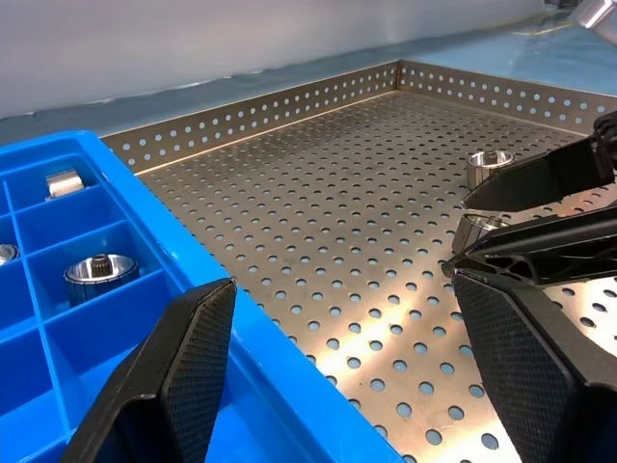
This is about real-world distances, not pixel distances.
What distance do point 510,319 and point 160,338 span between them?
0.227 ft

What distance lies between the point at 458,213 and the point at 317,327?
0.477ft

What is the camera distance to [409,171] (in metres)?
0.341

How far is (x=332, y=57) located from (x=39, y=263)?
0.637 metres

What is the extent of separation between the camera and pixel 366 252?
0.830ft

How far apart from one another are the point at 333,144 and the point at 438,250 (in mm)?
188

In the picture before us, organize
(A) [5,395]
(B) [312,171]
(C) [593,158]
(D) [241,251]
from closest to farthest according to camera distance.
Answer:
(A) [5,395] < (C) [593,158] < (D) [241,251] < (B) [312,171]

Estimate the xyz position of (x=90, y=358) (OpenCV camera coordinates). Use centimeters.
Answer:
(-9.9, 5.6, 16.8)

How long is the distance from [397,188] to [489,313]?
0.240 meters

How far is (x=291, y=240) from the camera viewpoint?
264 millimetres

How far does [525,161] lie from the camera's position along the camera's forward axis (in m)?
0.218

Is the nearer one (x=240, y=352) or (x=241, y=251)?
(x=240, y=352)

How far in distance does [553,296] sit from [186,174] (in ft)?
0.986

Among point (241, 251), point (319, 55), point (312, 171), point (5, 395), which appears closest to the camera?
point (5, 395)

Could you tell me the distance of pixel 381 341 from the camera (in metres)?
0.195

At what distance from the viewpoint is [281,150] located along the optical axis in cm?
38.6

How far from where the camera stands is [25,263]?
17.7 centimetres

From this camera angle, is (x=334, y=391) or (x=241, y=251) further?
(x=241, y=251)

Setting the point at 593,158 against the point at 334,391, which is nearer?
the point at 334,391

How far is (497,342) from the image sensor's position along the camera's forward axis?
8.2 centimetres

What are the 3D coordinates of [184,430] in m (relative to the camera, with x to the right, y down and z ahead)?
(-0.023, 0.035, 0.067)

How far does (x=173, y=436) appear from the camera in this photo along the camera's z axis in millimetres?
63

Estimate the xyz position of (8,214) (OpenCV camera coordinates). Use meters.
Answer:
(-0.172, -0.011, 0.212)
